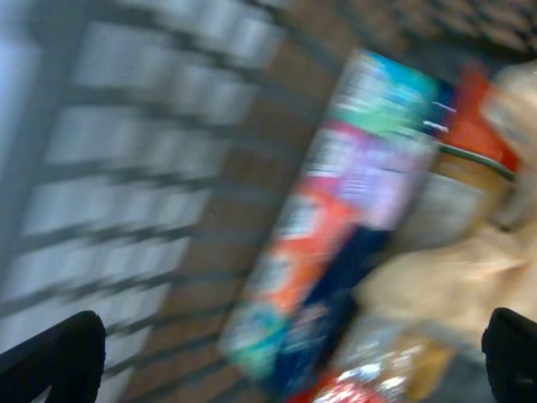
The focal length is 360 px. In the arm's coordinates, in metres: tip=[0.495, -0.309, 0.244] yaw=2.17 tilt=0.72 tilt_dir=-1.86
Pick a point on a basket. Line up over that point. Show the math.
Basket: pixel (178, 88)
Where the gripper would land: (425, 272)
Error right in the image ≈ -0.101 m
Error up in the image ≈ 0.099 m
Image right, in the arm's axes = (cos(yaw), sin(yaw)) = (cos(2.17), sin(2.17)) = (-0.564, 0.826)
Image up, in the arm's axes = (-sin(yaw), cos(yaw)) = (-0.826, -0.564)
Move = error right × image right + error up × image up = -0.101 × (-0.564, 0.826) + 0.099 × (-0.826, -0.564) = (-0.025, -0.139) m
New position = tip + move = (0.495, -0.309) + (-0.025, -0.139) = (0.470, -0.448) m
Length of the move = √((-0.025)² + (-0.139)²) = 0.141 m
Lined up already (within 0.02 m)? 0.141 ≥ 0.02, so no
